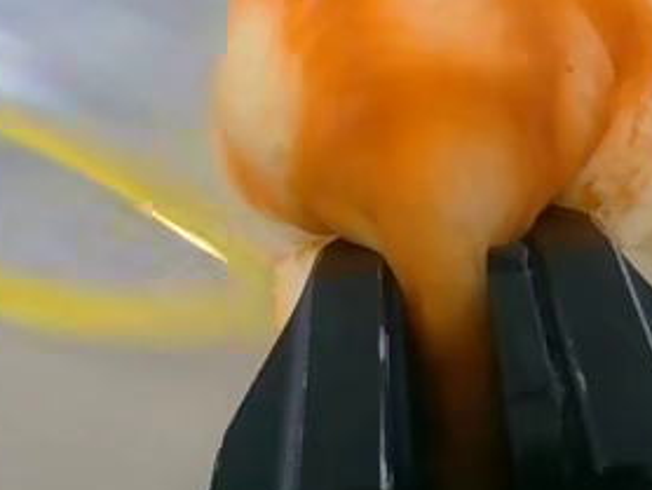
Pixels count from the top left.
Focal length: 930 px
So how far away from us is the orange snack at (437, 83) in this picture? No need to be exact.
Approximately 3 inches

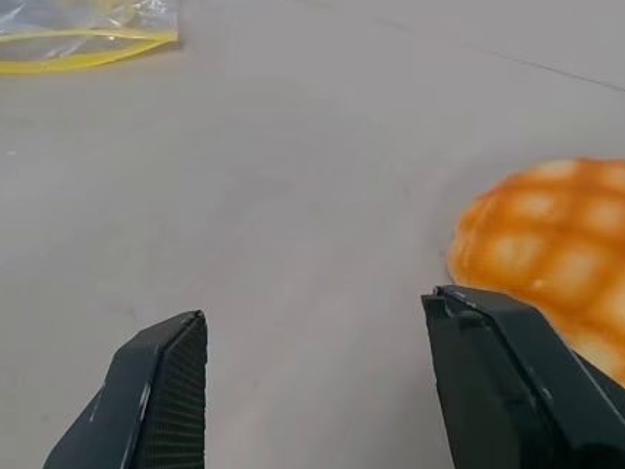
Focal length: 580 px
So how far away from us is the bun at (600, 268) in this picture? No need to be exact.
Approximately 6 inches

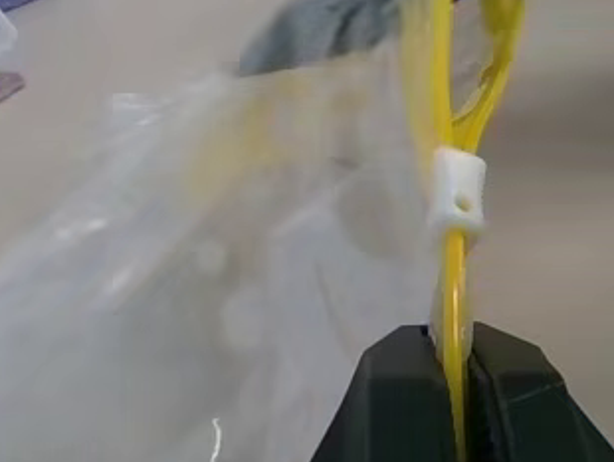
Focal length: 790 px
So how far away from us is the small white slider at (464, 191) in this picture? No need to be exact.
Approximately 4 inches

